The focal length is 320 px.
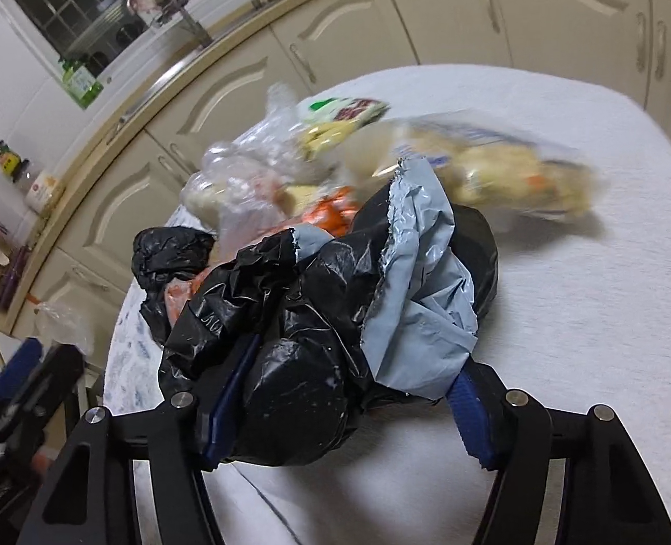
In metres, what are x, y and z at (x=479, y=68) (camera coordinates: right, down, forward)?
(0.145, -0.204, 0.250)

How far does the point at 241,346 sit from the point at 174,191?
86.3 cm

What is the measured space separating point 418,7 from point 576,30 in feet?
1.671

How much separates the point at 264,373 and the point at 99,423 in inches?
2.06

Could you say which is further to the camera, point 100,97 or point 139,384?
point 100,97

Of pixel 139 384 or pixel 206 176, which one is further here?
pixel 139 384

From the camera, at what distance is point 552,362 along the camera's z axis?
121 millimetres

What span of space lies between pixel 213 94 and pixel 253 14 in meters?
0.292

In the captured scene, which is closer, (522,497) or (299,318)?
(522,497)

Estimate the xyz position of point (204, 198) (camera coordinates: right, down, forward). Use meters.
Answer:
(-0.082, -0.045, 0.183)

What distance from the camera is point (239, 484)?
0.526 ft

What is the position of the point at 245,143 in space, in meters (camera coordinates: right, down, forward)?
(-0.062, -0.087, 0.199)

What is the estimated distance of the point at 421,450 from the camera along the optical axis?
0.132m

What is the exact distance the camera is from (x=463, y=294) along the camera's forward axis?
9.3 cm

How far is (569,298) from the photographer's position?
0.129m

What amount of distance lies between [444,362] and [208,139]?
87.9 centimetres

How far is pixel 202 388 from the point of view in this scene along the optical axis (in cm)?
8.3

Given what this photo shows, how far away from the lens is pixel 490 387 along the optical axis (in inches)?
3.20

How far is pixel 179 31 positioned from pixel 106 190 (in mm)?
760

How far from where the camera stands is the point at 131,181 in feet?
2.351

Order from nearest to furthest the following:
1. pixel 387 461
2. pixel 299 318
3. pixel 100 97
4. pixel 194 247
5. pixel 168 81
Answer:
pixel 299 318 < pixel 387 461 < pixel 194 247 < pixel 168 81 < pixel 100 97

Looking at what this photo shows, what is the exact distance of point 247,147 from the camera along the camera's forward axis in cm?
19.8

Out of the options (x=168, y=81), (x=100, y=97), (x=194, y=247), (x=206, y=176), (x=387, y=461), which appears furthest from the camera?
(x=100, y=97)
